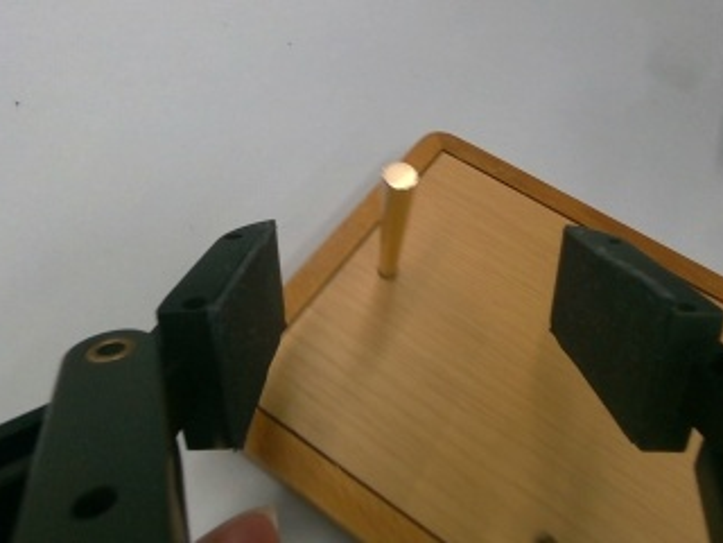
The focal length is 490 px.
Need depth of the board at pixel (495, 374) from the camera. [m] No need to be exact. Answer in JSON. Answer: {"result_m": 0.12}
need distance the board at pixel (495, 374) to pixel (333, 288)
[m] No need to be exact. Answer in JSON. Answer: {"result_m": 0.05}
Could you estimate how far the peg at pixel (396, 222) is from the camera? [m] No need to be exact. Answer in JSON. Answer: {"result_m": 0.12}
